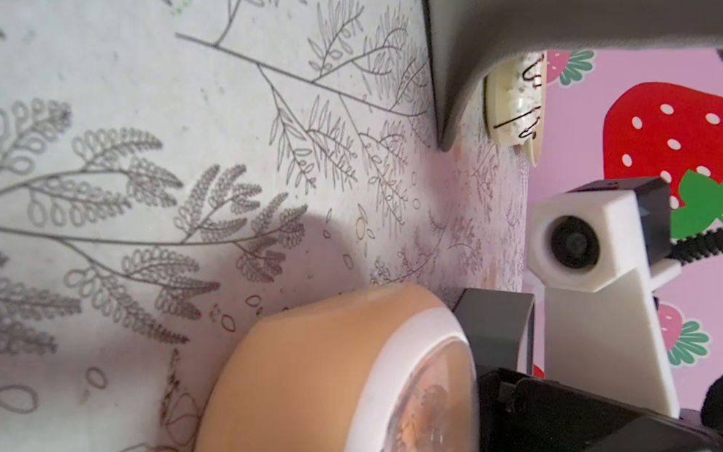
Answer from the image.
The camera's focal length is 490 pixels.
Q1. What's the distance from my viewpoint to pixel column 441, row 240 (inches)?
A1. 10.2 in

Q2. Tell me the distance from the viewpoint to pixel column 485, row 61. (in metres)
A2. 0.228 m

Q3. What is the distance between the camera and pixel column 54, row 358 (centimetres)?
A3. 6.7 cm

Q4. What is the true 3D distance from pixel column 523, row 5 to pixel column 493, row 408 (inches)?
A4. 6.2 in

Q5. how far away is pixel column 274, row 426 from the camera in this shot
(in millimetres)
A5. 84 mm

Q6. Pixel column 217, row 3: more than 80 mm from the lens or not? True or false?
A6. true

